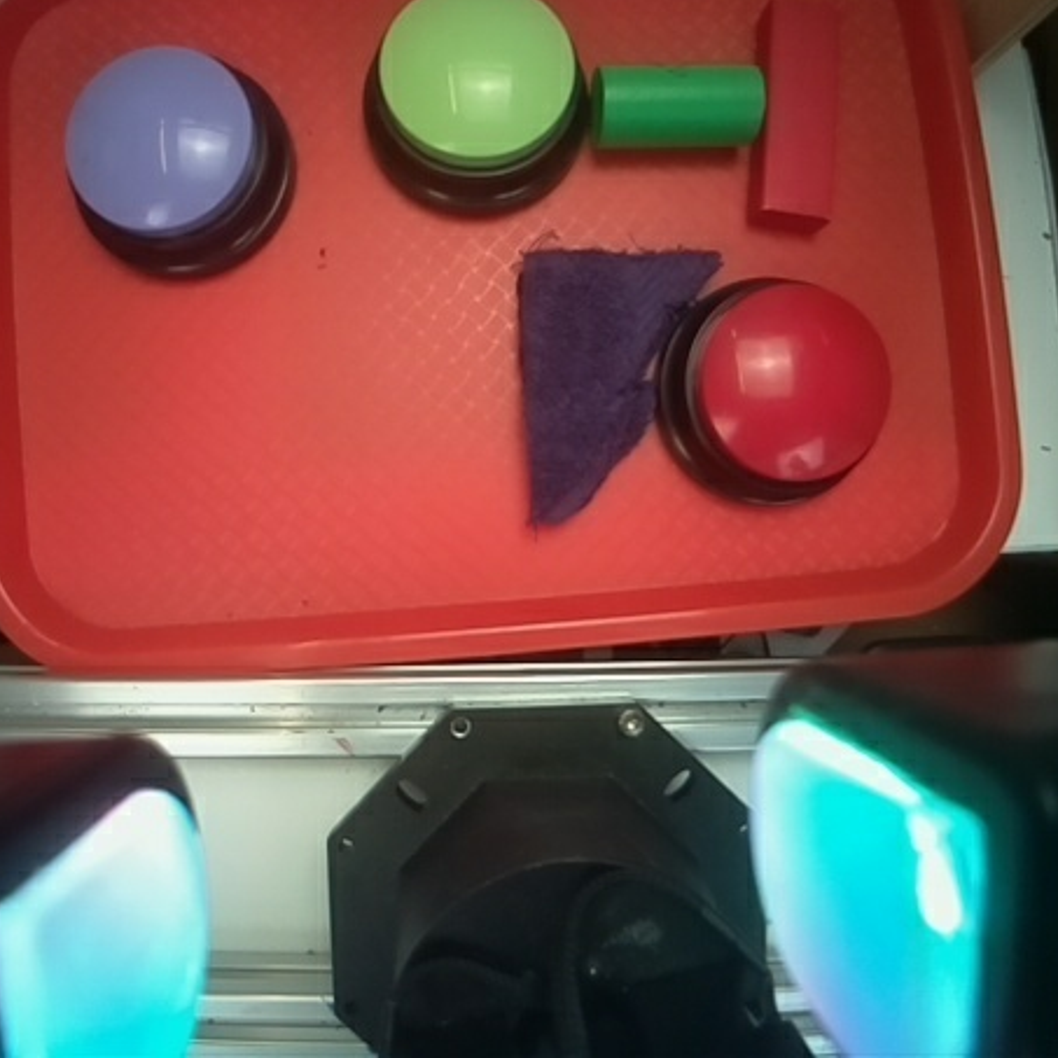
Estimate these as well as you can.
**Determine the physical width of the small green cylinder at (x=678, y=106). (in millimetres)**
about 31mm

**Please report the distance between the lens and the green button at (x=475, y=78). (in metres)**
about 0.276m

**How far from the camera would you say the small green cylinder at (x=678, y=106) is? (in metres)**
about 0.286m

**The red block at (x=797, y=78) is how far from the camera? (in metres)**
about 0.296m

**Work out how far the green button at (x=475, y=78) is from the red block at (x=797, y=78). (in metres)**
about 0.130m

